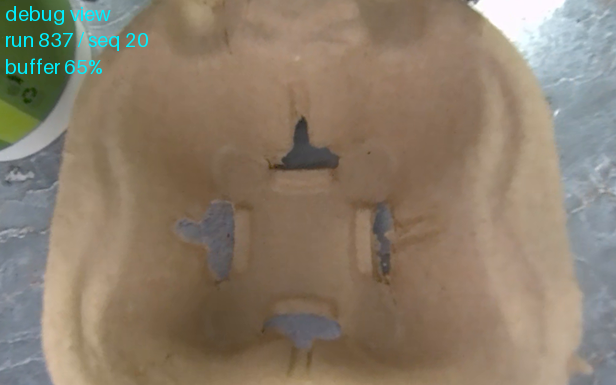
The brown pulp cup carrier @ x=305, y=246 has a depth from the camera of 12.1 centimetres.
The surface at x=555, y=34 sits 13.8 centimetres from the camera.
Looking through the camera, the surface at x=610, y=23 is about 13.8 centimetres away.
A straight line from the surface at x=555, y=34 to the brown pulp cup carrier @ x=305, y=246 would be 10.1 centimetres long.
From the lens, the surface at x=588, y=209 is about 12.7 centimetres away.
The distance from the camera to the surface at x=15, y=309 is 12.7 centimetres.
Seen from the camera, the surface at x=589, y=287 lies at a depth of 12.3 centimetres.
